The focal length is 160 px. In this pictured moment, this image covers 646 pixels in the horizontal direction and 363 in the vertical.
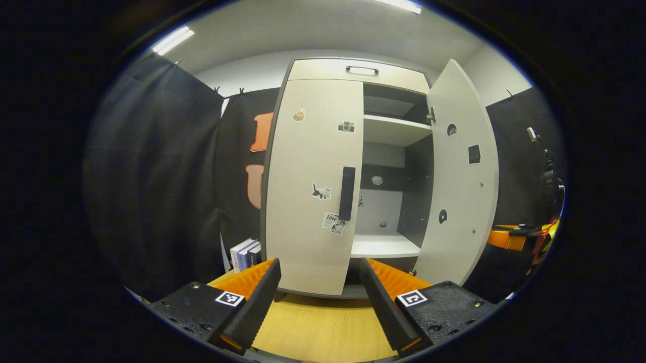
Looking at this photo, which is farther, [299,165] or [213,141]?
[213,141]

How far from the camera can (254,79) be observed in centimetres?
92.6

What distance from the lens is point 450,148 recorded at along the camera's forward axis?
342 mm

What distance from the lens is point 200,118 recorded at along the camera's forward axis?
0.726 m

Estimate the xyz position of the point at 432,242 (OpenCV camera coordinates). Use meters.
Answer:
(0.336, 0.203, 0.377)

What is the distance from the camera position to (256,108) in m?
0.928

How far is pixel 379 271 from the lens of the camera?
11.1 cm

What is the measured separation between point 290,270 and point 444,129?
67.5 centimetres

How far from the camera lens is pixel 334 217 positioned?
41.8cm

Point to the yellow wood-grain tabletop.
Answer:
(317,327)

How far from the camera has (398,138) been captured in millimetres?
577

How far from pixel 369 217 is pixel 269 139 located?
0.576 meters

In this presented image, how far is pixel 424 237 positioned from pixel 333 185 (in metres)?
0.369

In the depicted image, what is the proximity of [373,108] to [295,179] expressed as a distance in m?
0.515

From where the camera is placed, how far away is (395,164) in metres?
0.715

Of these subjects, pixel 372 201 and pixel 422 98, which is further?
pixel 372 201

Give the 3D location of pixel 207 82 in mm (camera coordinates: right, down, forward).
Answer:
(-1042, -1049, 895)

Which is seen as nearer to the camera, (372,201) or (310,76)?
(310,76)
